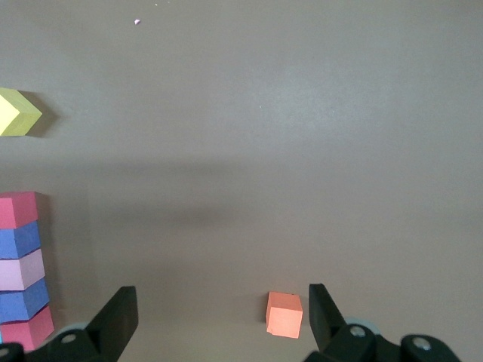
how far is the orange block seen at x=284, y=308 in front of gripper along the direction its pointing 0.366 m
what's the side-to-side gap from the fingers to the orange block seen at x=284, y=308 right: 0.092 m
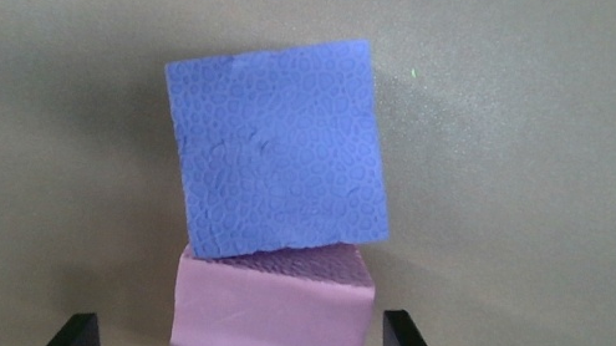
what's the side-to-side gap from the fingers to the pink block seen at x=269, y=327 right: 0.009 m
